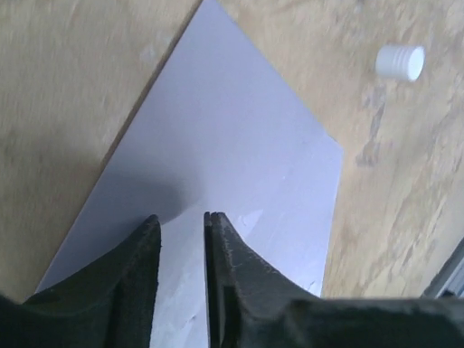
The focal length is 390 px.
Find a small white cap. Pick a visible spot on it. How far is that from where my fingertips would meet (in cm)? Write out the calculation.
Where the fingertips would meet: at (186, 218), depth ≈ 14.8 cm
Small white cap: at (399, 61), depth ≈ 22.5 cm
Ahead = object depth - fingertip depth = 22.5 - 14.8 = 7.7 cm
Right of the fingertips ≈ 11.9 cm
Down from the fingertips ≈ -7.8 cm
Total distance = √(ahead² + right² + down²) = √(7.7² + 11.9² + (-7.8)²) = 16.2 cm
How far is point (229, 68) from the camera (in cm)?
15.8
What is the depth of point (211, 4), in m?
0.144
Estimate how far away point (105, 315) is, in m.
0.065
